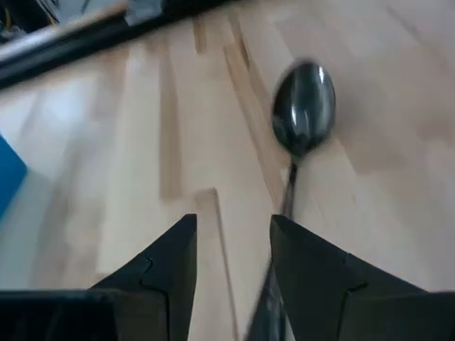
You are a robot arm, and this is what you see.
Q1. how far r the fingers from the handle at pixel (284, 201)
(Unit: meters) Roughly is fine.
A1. 0.09 m

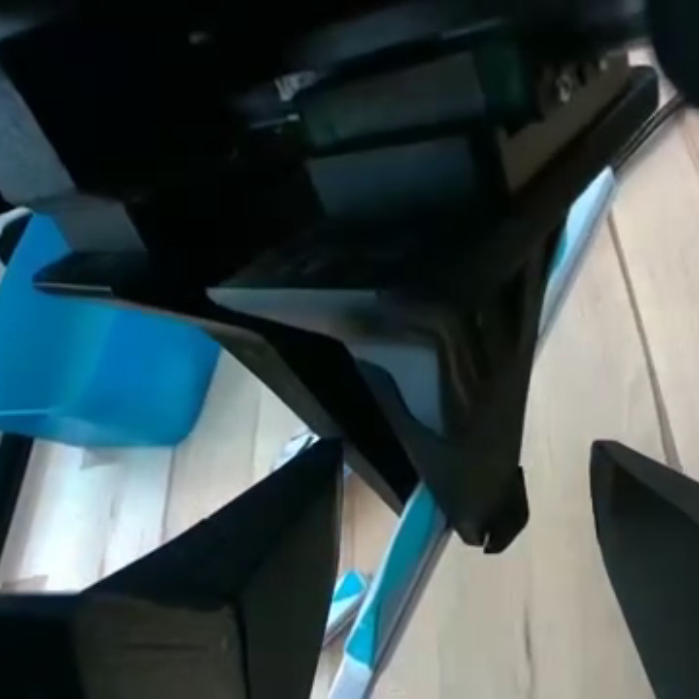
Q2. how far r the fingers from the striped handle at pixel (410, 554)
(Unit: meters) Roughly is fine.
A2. 0.02 m

